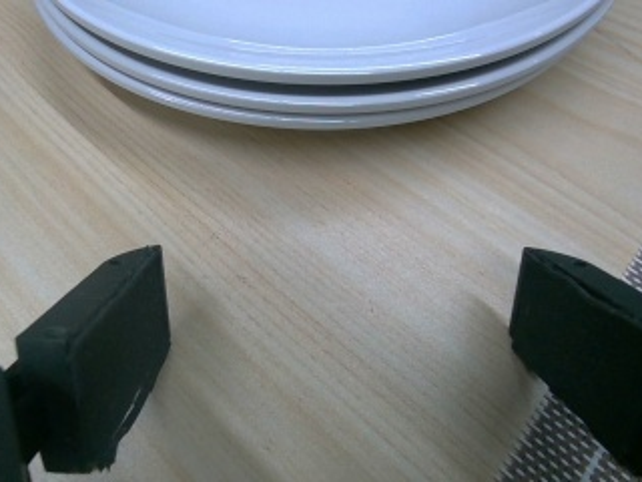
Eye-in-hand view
1. Depth reading at the surface at (394, 173)?
12.7 centimeters
2. How far is the surface at (213, 195) to the surface at (213, 63)?
3.7 centimeters
3. what is distance of the surface at (197, 199) to the camera
12.2 centimeters
4. Under 9 centimeters from the camera, the surface at (213, 195)?
no
5. Would the surface at (484, 191) be more than 10 centimeters from the camera in this shot?
yes
